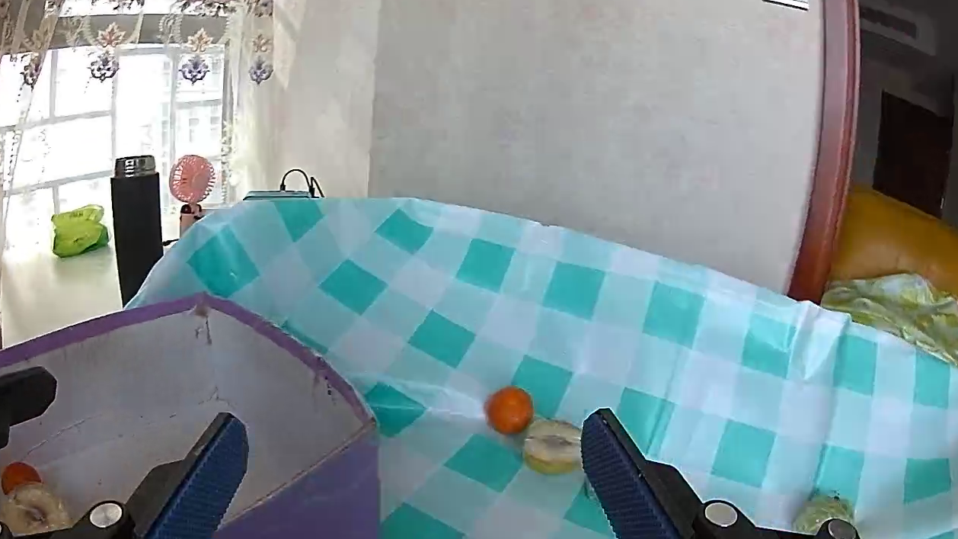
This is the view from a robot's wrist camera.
[request] State which way the purple-rimmed white cardboard box at <145, 377> must move sideways for it to be horizontally centred in the photo.
[reply] Right.
[request] Does the width of the small round orange fruit at <509, 412> exceed 10 centimetres?
[reply] Nope.
[request] To end up at the purple-rimmed white cardboard box at <145, 377>, should the small round orange fruit at <509, 412> be nudged left or right?
[reply] Left.
